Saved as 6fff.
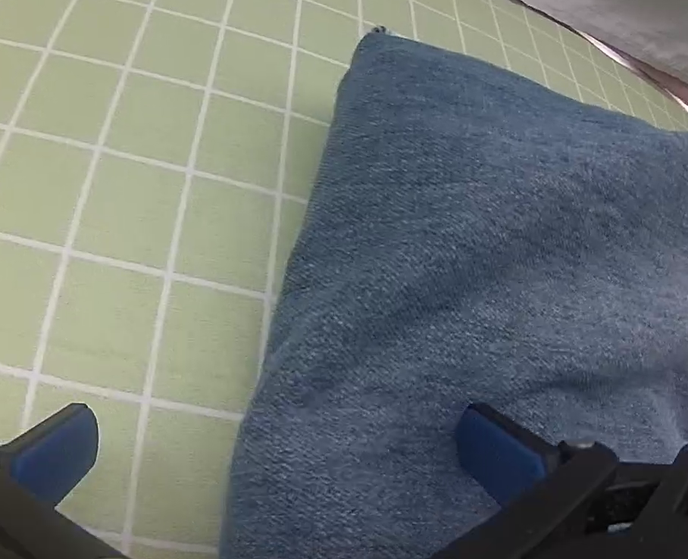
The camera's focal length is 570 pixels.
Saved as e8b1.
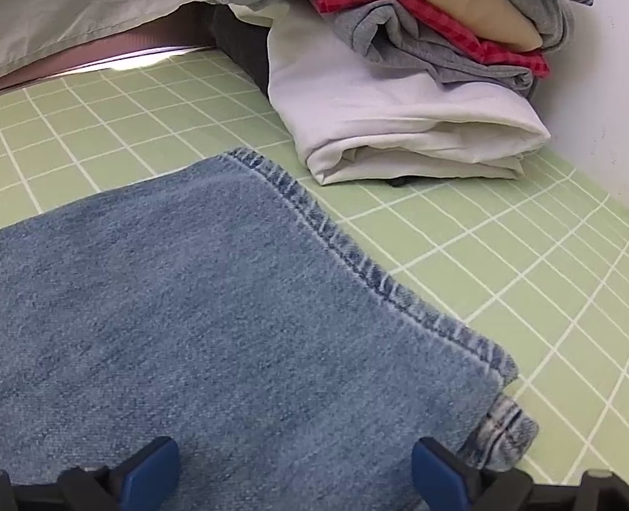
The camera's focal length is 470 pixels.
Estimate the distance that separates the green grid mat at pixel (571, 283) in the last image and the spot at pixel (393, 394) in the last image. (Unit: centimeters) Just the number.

19.0

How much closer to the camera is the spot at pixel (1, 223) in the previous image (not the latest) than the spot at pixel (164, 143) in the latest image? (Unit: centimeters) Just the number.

13.8

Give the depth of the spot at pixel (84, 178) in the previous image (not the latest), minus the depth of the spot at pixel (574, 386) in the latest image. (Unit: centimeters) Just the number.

-2.9

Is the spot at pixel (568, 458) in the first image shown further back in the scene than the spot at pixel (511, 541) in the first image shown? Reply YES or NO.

YES

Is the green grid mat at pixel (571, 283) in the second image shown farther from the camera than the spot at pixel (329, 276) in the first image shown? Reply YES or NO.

YES

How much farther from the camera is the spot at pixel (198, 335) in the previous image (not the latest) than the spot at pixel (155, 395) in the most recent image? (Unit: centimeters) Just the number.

3.0

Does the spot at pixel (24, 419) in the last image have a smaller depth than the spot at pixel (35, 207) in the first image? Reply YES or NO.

YES

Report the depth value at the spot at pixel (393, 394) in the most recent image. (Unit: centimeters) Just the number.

17.9

